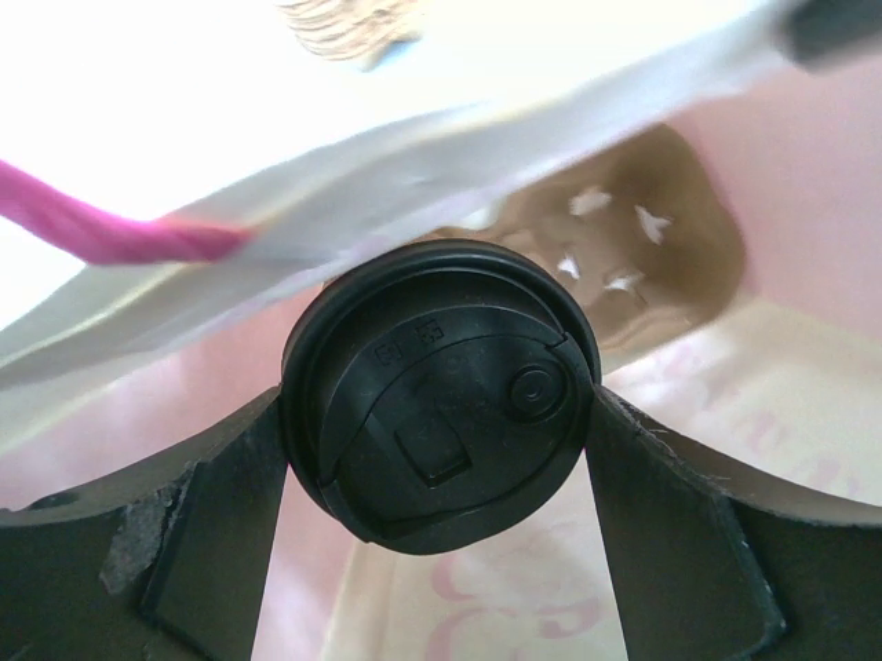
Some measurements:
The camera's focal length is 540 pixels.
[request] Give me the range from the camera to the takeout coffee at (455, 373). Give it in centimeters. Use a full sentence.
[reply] Seen from the camera, the takeout coffee at (455, 373) lies at a depth of 13.3cm.
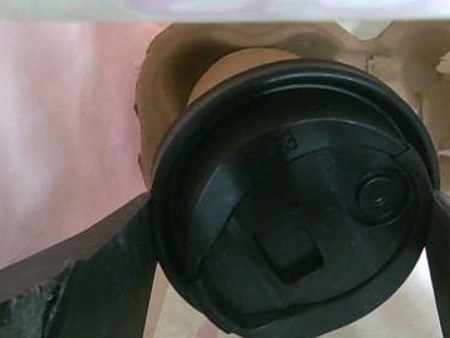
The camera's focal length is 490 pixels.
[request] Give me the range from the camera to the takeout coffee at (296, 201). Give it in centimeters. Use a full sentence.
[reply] Seen from the camera, the takeout coffee at (296, 201) lies at a depth of 13.3cm.
